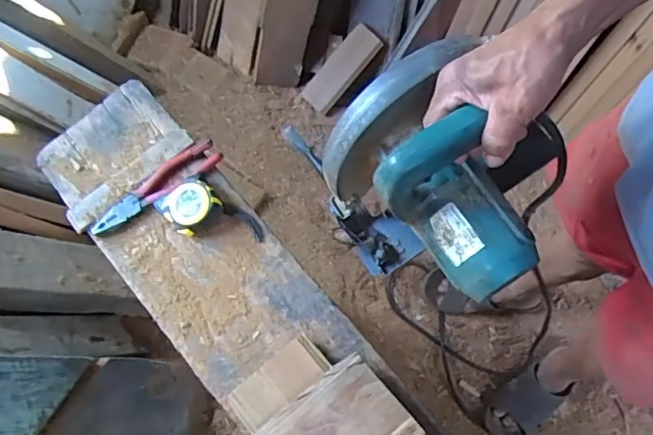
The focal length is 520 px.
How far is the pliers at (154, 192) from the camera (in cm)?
70.0
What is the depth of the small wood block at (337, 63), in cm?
129.8
